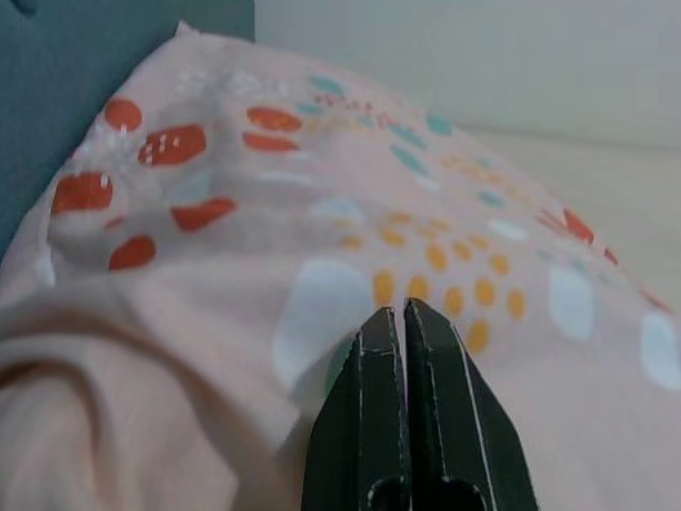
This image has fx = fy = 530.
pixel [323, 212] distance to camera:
155 mm
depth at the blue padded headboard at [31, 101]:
210 mm
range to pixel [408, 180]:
234 mm
